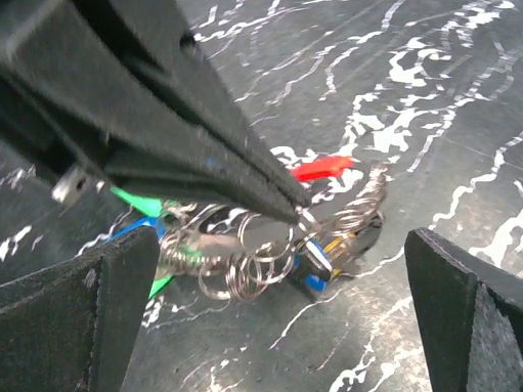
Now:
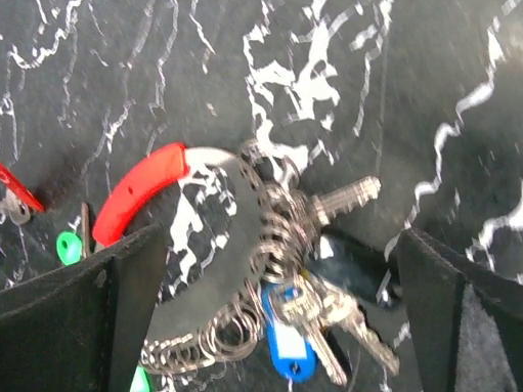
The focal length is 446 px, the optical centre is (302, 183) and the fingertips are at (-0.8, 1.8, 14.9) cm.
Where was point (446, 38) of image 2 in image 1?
[476, 145]
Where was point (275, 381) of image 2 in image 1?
[273, 324]
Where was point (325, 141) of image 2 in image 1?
[389, 169]
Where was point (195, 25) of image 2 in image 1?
[328, 74]
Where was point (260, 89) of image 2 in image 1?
[356, 124]
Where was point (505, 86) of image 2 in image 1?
[500, 179]
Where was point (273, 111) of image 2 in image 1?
[360, 139]
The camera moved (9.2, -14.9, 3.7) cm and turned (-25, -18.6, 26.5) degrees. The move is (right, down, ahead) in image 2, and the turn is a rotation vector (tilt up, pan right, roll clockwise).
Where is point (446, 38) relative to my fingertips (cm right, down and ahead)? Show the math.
In image 1: (476, 145)
Lens distortion: small
Without the rotation = (476, 145) rotated by (25, 18.6, -26.5) degrees = (625, -265)
Disparity in y = -265 − 38 = -303 px
Pixels from centre = -265 − 183 = -448 px
Depth = (focal length × move down − pixels from centre × move ahead) / disparity = (446 × (-14.9) − (-448) × 3.7) / (-303) = (-6645.4 − (-1657.6)) / (-303) = -4987.8 / (-303) = 16.5 cm
Right of the camera = (x − centre x) × depth / focal length = (446 − 302) × 16.5 / 446 = 5.3 cm
Down from the camera = (y − centre y) × depth / focal length = (38 − 183) × 16.5 / 446 = -5.4 cm
Offset = (right, down, depth) − fingertips = (5.3, -5.4, 16.5) − (-0.8, 1.8, 14.9) = (6.1, -7.2, 1.6) cm
Would closing now pinch that exact spot? no
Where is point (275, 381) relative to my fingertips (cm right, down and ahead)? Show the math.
In image 1: (273, 324)
Lens distortion: small
Without the rotation = (273, 324) rotated by (25, 18.6, -26.5) degrees = (438, 95)
Disparity in y = 95 − 381 = -286 px
Pixels from centre = 95 − 183 = -88 px
Depth = (focal length × move down − pixels from centre × move ahead) / disparity = (446 × (-14.9) − (-88) × 3.7) / (-286) = (-6645.4 − (-325.6)) / (-286) = -6319.8 / (-286) = 22.1 cm
Right of the camera = (x − centre x) × depth / focal length = (275 − 302) × 22.1 / 446 = -1.3 cm
Down from the camera = (y − centre y) × depth / focal length = (381 − 183) × 22.1 / 446 = 9.8 cm
Offset = (right, down, depth) − fingertips = (-1.3, 9.8, 22.1) − (-0.8, 1.8, 14.9) = (-0.5, 8.0, 7.2) cm
Would closing now pinch that exact spot? no
